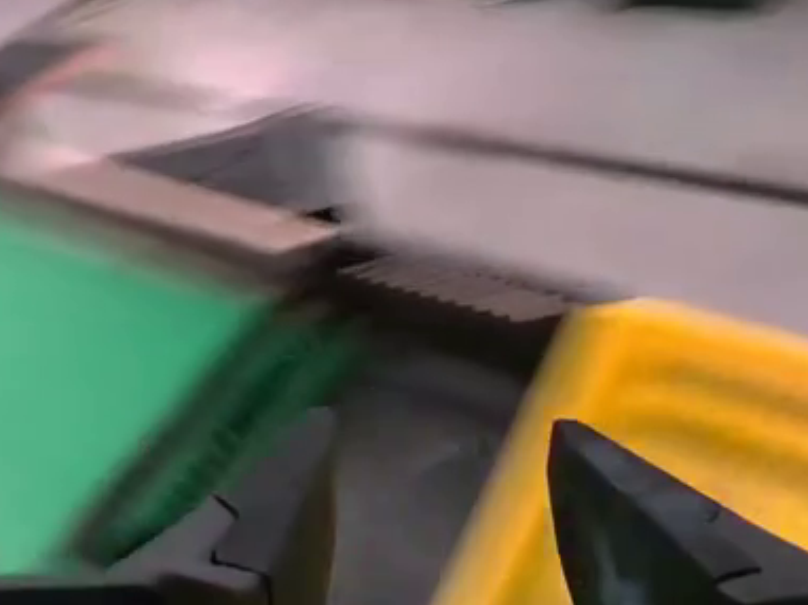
the yellow basket seen at (756, 436) forward separation from fingertips along the approach axis:
84 mm.
the yellow basket seen at (756, 436) left or right of hand:
Right.
